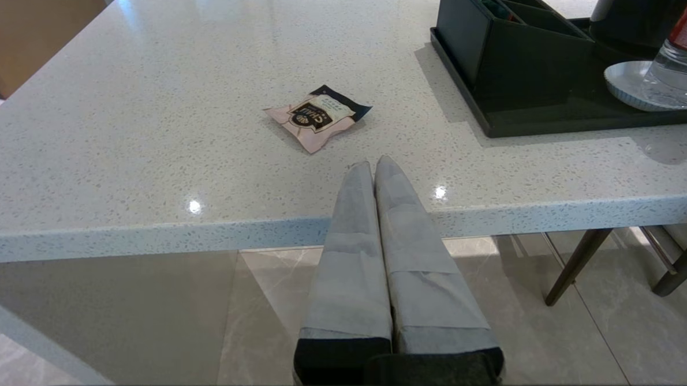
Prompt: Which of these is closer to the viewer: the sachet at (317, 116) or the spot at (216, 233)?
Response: The spot at (216, 233).

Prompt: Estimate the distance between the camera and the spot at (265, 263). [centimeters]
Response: ~132.0 cm.

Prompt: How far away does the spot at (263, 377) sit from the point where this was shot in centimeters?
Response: ~105.4 cm.

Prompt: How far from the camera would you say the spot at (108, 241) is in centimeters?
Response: ~30.5 cm.

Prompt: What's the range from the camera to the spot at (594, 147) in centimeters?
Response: ~37.0 cm.

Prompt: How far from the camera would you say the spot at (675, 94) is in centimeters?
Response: ~38.6 cm.

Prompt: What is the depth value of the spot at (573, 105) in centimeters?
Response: ~41.6 cm.

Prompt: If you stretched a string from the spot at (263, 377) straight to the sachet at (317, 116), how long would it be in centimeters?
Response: ~92.2 cm.

